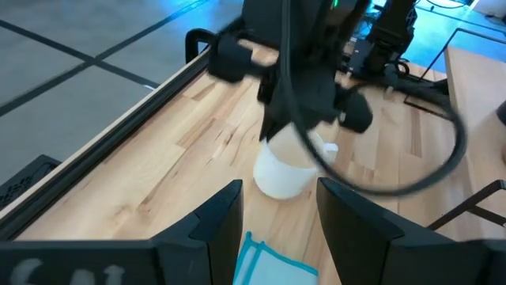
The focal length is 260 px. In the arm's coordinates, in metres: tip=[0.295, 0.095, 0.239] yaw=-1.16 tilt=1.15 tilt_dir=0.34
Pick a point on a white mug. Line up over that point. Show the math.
White mug: at (285, 169)
Spot straight below the gripper: below the picture
Gap right in the picture ~ 0.053 m
Gap up in the picture ~ 0.155 m
Picture right, in the arm's axes = (cos(yaw), sin(yaw)) = (cos(-1.16), sin(-1.16)) = (0.399, -0.917)
Picture up, in the arm's axes = (-sin(yaw), cos(yaw)) = (0.917, 0.399)
Move = gap right * picture right + gap up * picture up = 0.053 * (0.399, -0.917) + 0.155 * (0.917, 0.399) = (0.163, 0.013) m
Goal = tip + move = (0.295, 0.095) + (0.163, 0.013) = (0.458, 0.108) m
Length of the move = sqrt(0.163**2 + 0.013**2) = 0.164 m
Lined up before moving (within 0.02 m)? 0.164 >= 0.02, so no
